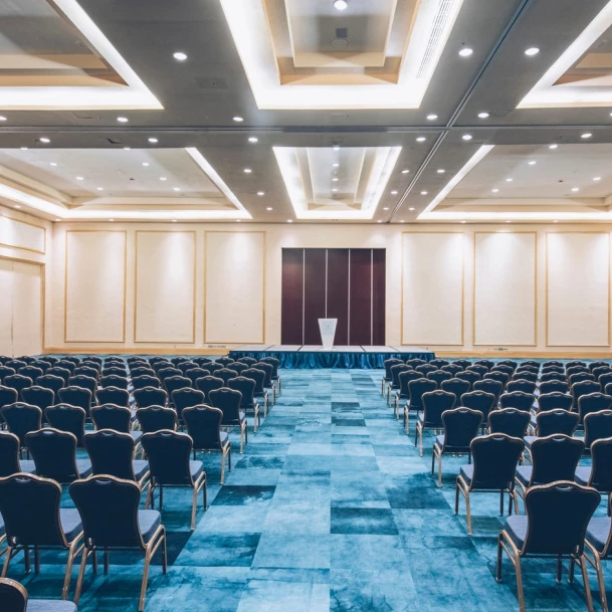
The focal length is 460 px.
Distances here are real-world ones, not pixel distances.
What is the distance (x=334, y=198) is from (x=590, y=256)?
370 inches

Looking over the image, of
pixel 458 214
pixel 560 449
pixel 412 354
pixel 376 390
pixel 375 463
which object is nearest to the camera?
pixel 560 449

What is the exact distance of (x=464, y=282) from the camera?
657 inches

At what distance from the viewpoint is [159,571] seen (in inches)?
124

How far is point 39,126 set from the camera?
829cm

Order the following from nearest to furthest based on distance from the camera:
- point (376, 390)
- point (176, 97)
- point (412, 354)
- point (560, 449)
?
point (560, 449), point (176, 97), point (376, 390), point (412, 354)

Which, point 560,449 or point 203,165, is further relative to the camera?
point 203,165

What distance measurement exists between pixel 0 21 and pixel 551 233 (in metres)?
16.4

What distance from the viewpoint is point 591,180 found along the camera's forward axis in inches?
523

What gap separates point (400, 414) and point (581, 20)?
5.78 meters

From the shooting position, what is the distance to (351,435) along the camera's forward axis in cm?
647

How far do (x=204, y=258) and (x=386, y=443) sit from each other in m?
12.5

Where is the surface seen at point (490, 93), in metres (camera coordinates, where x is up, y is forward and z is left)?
(3.13, 6.81, -2.74)

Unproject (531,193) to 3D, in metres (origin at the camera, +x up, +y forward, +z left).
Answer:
(3.67, 14.94, -7.35)

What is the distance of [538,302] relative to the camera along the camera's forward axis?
53.9ft

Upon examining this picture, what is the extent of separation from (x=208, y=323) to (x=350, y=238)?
605 centimetres

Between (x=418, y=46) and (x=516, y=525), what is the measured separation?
6.10 metres

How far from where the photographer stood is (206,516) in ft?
13.2

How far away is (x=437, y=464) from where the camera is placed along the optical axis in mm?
5333

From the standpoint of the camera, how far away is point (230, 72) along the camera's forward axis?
6.29 metres

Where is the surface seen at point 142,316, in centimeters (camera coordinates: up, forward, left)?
(-38, 1700, 600)

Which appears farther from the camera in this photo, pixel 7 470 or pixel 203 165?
pixel 203 165
